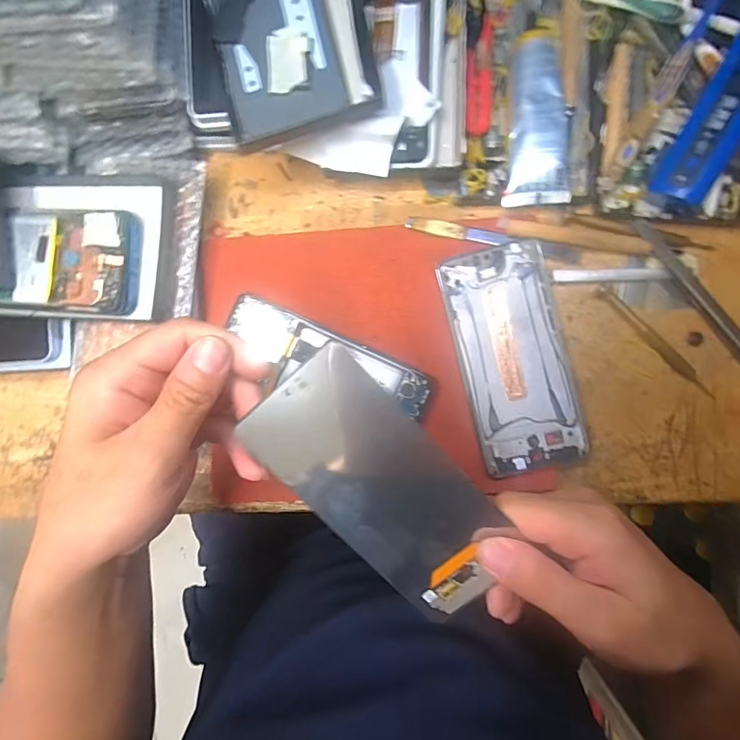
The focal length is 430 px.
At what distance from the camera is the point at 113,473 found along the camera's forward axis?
0.18 m

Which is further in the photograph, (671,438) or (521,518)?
(671,438)

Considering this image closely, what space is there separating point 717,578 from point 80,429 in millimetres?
624

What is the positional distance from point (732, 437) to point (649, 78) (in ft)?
0.84

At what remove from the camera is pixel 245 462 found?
225 mm

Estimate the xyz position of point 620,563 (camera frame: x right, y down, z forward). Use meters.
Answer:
(0.118, 0.092, 0.201)

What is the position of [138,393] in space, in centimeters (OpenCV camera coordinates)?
(-10.7, 1.1, 19.6)

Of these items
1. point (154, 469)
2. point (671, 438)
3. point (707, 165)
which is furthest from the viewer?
point (671, 438)

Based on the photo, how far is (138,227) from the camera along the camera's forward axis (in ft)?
1.00

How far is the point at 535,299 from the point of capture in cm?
30.6

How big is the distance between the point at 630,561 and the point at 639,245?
218 millimetres

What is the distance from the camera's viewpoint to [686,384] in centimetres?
30.5

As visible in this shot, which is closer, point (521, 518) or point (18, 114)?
point (521, 518)

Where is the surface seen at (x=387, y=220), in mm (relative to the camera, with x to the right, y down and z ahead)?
(14, -115, 328)

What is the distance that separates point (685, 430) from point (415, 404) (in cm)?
19.4

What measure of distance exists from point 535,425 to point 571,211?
0.16 metres

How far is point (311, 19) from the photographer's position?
0.27 metres

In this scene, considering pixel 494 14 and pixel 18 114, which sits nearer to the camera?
pixel 18 114

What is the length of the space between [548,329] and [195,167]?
0.922ft

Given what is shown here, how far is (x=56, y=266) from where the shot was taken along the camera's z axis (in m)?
0.30

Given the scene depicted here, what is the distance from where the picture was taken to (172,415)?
0.19 m

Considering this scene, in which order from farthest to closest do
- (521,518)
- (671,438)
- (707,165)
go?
(671,438) > (707,165) > (521,518)

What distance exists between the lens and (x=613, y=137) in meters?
0.30
